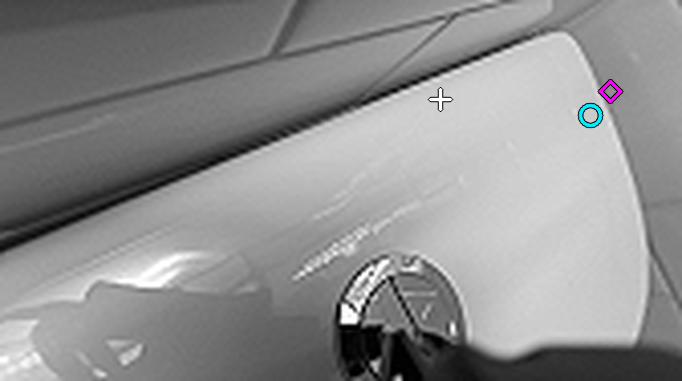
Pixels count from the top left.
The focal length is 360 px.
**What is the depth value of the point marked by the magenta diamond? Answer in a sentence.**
The estimated depth of the point marked by the magenta diamond from the camera is 28.0 centimeters.

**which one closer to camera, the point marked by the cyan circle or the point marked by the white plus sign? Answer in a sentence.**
Comparing how far the point marked by the cyan circle and the point marked by the white plus sign are from the camera, the nearer is the point marked by the white plus sign.

